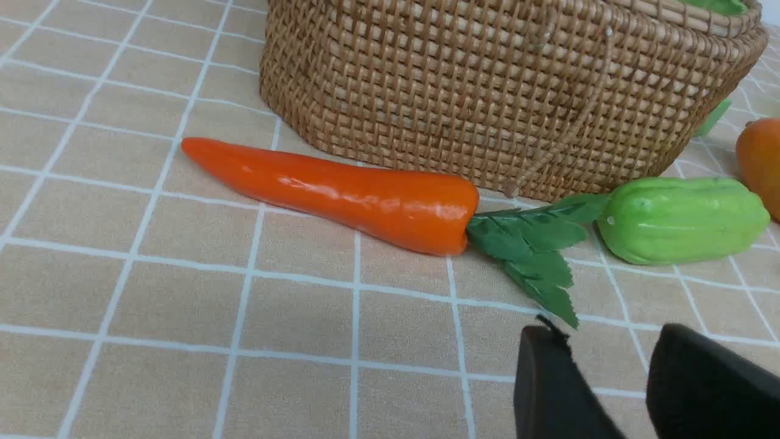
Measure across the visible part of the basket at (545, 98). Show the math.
Physical size ≈ 25.9 cm
Edges: (265, 100), (721, 100)
Size in pixels = 721 − 265 = 456 px
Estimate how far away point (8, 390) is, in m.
0.193
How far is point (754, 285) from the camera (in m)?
0.367
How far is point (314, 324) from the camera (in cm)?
24.8
